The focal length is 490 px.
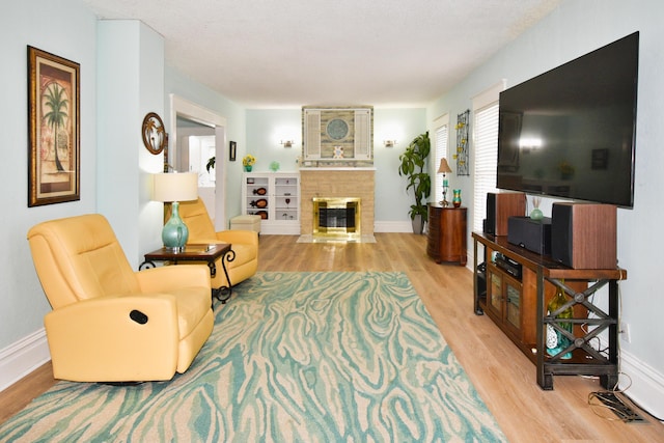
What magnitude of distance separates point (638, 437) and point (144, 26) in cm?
444

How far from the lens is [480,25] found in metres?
4.17

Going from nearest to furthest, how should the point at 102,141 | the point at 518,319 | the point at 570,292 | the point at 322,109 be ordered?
the point at 570,292 < the point at 518,319 < the point at 102,141 < the point at 322,109

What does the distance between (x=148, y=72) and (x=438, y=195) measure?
5.52m

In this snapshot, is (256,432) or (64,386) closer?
(256,432)

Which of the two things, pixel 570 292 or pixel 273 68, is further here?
pixel 273 68

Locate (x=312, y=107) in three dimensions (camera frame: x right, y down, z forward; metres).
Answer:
(-0.36, -2.17, 9.27)

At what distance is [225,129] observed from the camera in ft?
26.4

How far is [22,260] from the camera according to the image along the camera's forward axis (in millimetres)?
3088

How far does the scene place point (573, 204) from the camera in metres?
2.60

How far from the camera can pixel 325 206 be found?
9.20 meters

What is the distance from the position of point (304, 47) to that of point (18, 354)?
358 cm

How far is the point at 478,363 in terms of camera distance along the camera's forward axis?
312 centimetres

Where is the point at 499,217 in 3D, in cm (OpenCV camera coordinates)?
(133, -3, 387)

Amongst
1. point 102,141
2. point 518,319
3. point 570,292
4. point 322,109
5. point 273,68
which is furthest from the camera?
point 322,109

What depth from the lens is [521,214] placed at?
3.93 metres

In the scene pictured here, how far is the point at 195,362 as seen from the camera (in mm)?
3113

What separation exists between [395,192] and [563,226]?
23.0 ft

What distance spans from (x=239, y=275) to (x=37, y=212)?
2075 millimetres

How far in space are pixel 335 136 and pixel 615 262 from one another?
7211 millimetres

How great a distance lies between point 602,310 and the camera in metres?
2.94

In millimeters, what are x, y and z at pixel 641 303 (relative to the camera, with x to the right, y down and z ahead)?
(1679, 444, 2646)

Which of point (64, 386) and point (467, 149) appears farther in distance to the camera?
point (467, 149)
